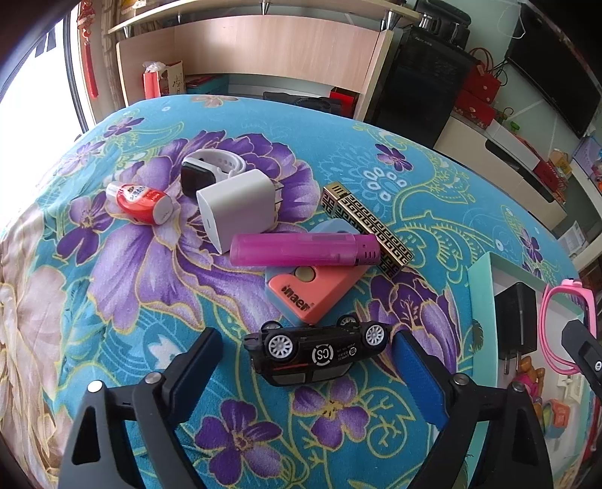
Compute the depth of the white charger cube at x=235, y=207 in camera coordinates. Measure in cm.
12.2
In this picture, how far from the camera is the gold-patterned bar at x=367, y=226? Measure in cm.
14.9
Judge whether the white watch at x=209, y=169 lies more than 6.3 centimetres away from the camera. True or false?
true
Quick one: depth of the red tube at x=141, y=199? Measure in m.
0.132
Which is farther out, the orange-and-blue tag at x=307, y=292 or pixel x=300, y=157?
pixel x=300, y=157
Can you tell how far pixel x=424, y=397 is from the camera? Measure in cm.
7.1
